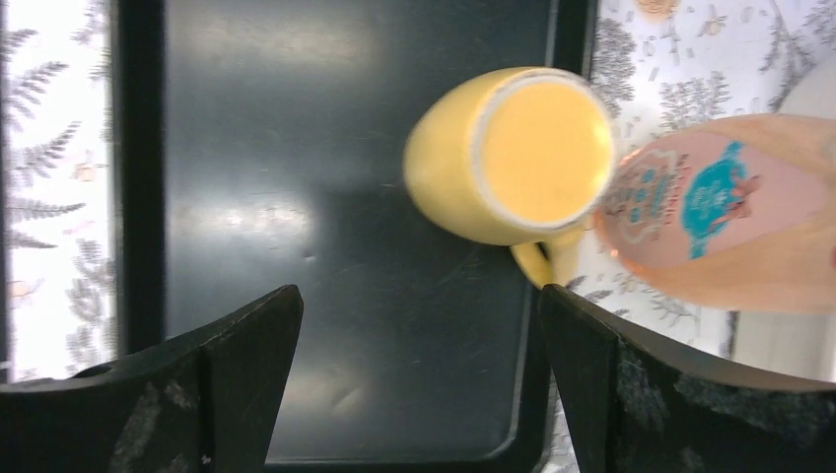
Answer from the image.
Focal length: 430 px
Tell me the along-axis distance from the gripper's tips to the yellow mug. 3.6 cm
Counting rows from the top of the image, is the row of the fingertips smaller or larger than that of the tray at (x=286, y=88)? larger
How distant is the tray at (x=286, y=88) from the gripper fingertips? 15.0 cm
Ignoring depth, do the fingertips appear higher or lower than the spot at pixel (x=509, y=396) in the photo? higher
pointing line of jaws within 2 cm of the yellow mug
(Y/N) N
